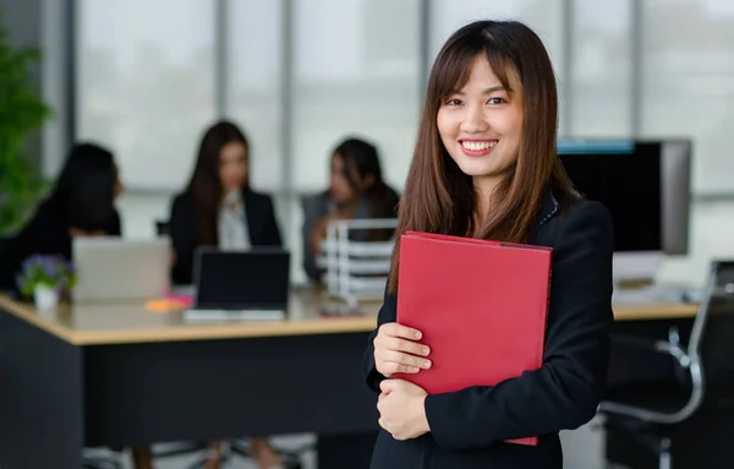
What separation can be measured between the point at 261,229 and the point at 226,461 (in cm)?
102

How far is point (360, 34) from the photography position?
786cm

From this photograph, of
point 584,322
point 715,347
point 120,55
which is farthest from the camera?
point 120,55

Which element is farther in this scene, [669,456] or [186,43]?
[186,43]

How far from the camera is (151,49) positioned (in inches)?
304

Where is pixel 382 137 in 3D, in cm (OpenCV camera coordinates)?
(10, -65, 793)

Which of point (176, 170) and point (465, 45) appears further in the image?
point (176, 170)

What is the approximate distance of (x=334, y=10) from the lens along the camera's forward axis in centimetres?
781

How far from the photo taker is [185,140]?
25.5ft

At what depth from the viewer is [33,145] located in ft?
24.7

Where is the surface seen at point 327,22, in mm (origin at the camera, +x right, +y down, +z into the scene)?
(-262, -1395, 7805)

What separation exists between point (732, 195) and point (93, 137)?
4266 mm

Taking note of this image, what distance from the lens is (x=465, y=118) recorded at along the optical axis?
1.61 metres

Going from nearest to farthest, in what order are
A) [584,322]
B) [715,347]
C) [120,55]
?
[584,322] < [715,347] < [120,55]

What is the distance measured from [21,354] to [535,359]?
3089 millimetres

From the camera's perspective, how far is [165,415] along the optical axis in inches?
150

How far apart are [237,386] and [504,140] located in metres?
2.44

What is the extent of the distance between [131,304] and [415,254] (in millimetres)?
2848

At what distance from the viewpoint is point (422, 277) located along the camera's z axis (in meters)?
1.59

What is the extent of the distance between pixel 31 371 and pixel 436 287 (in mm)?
2838

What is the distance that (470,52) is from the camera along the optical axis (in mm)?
1611

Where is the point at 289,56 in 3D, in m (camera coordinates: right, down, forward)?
(-0.51, -1.17, 7.78)

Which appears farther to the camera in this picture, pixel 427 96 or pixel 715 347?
pixel 715 347
